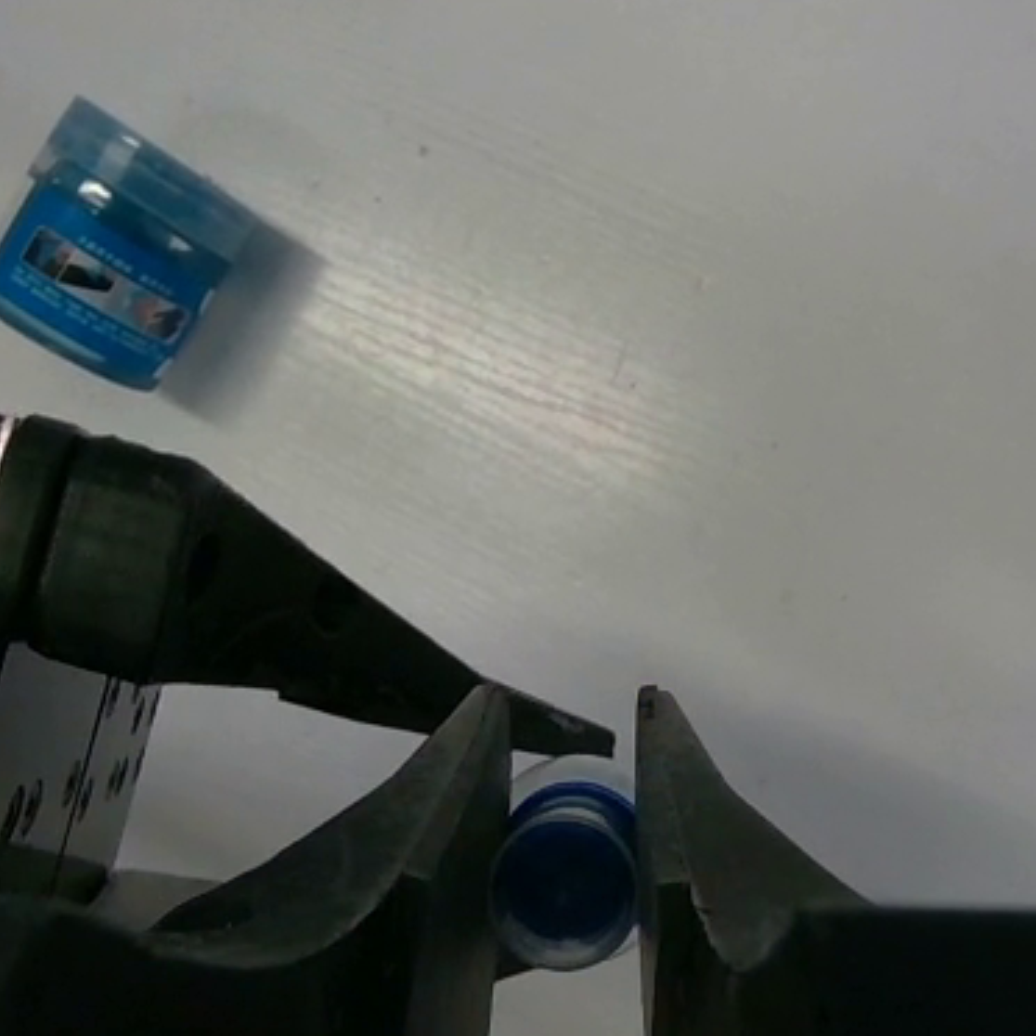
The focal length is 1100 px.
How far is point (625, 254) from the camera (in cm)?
36.8
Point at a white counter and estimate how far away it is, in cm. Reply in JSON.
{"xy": [1009, 335], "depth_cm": 35.6}
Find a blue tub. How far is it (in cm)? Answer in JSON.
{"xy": [121, 246], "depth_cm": 32.7}
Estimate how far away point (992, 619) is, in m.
0.358
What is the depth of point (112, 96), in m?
0.385
